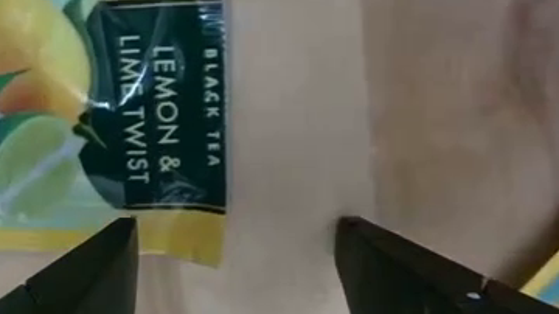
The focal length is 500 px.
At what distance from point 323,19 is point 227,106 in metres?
0.024

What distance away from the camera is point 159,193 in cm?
10.3

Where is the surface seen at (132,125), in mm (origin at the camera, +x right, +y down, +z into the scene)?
(-29, -6, 98)

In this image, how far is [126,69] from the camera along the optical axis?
95mm

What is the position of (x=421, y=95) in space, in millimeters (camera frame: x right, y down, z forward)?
(26, -11, 99)

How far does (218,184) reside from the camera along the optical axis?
4.05 inches

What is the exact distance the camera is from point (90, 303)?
7.0 cm

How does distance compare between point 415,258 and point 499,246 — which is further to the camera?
point 499,246

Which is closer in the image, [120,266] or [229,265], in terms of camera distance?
[120,266]

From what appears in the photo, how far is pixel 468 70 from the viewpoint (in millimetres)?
98

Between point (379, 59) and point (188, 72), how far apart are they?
35mm

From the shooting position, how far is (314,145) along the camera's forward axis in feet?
0.332

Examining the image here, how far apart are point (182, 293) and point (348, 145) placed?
4.9cm

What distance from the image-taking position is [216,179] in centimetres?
10.3

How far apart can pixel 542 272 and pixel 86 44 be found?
101 mm

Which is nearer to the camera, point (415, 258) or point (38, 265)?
point (415, 258)

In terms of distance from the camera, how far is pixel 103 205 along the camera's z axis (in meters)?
0.103

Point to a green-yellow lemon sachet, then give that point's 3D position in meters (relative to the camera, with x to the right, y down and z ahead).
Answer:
(44, 95), at (-0.047, -0.012, 0.095)
